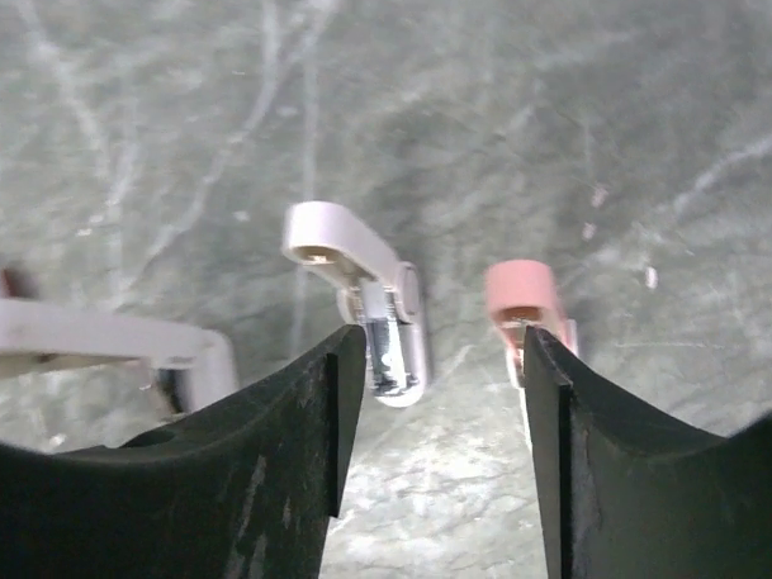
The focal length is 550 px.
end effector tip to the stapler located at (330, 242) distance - 56 mm
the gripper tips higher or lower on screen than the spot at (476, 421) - higher
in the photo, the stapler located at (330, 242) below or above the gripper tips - above
